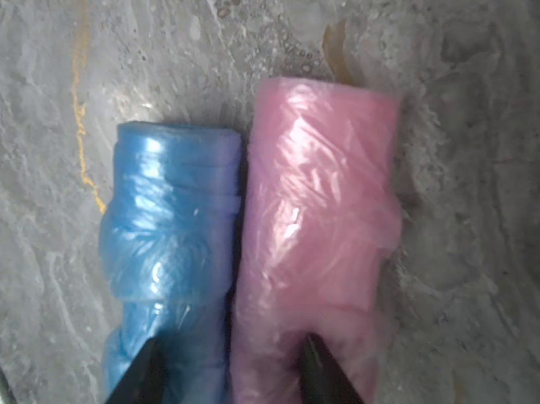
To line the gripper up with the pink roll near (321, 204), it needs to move 0.021m right.
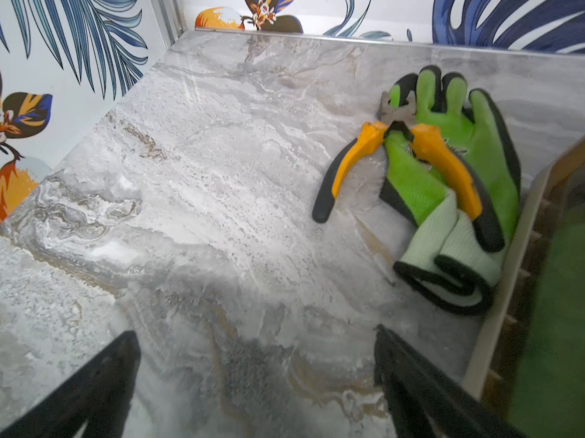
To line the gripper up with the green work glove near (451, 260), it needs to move 0.106m right.
